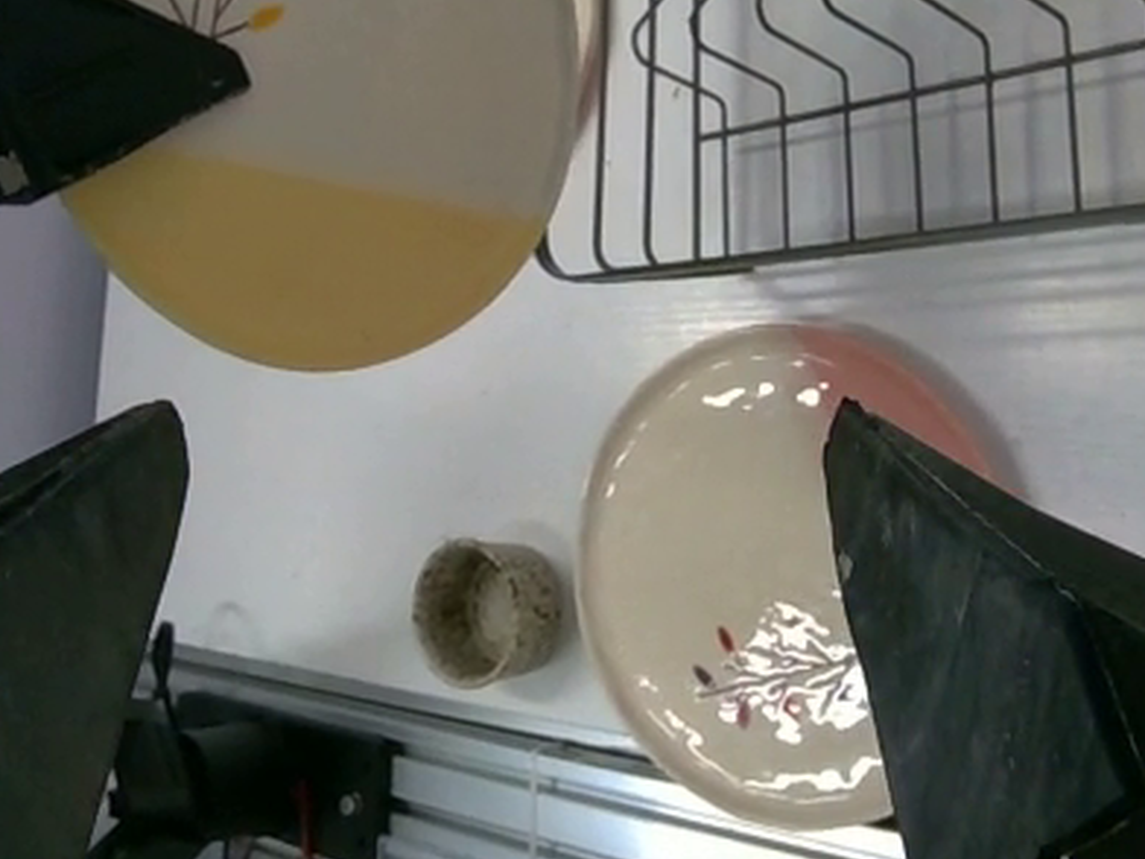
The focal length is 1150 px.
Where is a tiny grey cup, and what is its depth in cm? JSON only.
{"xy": [489, 600], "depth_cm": 60.0}
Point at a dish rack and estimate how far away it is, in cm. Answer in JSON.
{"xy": [909, 7], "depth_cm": 49.0}
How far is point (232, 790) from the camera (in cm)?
63.5
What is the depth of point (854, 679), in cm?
46.5
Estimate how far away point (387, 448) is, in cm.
67.3
